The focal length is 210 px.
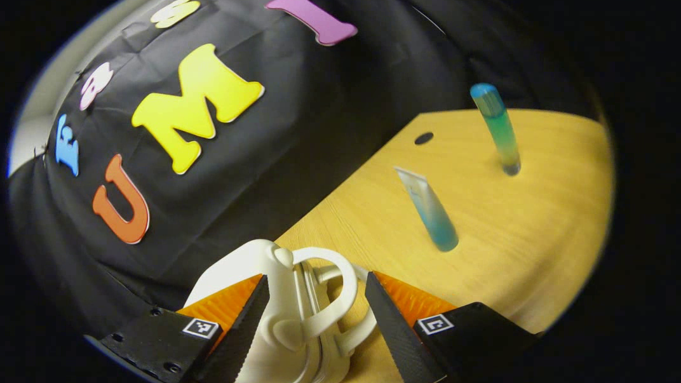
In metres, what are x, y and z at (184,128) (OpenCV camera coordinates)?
(-0.386, -0.183, 0.370)

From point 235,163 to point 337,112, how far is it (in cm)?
28.9

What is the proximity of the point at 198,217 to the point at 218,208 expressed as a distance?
0.07 m

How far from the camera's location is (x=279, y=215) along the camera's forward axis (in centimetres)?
50.0

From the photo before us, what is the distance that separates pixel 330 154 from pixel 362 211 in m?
0.19

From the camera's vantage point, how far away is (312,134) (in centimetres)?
46.8

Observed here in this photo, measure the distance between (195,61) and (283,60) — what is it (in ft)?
0.84

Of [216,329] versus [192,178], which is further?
[192,178]

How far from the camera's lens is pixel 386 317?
8.8cm

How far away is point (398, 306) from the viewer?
0.09m

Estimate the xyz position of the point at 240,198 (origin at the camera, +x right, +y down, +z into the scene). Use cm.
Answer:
(-24.9, 2.0, 45.8)

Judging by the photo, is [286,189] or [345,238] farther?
[286,189]

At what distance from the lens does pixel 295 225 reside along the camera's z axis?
517 mm

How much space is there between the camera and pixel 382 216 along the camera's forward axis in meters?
0.35

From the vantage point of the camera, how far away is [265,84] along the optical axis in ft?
1.31

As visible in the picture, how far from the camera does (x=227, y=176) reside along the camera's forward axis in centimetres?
43.6

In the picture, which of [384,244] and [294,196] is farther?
[294,196]

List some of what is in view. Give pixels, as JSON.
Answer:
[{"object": "small white suitcase", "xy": [288, 335]}, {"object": "blue-green tube", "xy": [429, 211]}, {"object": "blue cap", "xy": [486, 96]}, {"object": "wooden table", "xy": [523, 239]}]
